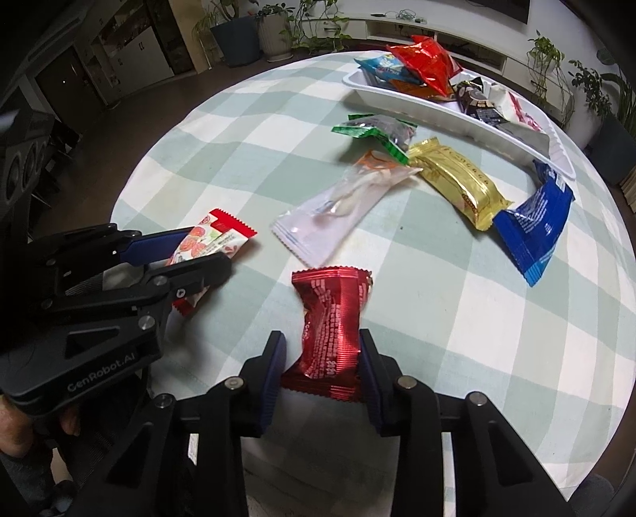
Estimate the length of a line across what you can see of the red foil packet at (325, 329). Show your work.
Real span ~ 6.3 cm
Endpoints: (318, 394), (333, 266)
Span in pixels = sqrt((333 - 318)**2 + (394 - 266)**2) = 129 px
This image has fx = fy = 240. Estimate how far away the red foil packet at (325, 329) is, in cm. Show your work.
Distance from the camera = focal length * real span / span in pixels = 240 * 6.3 / 129 = 11.7 cm
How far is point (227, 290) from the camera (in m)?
0.14
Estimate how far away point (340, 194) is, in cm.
15.3
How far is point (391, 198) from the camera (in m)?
0.15
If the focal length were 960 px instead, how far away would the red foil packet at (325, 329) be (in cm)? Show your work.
Distance from the camera = focal length * real span / span in pixels = 960 * 6.3 / 129 = 46.9 cm
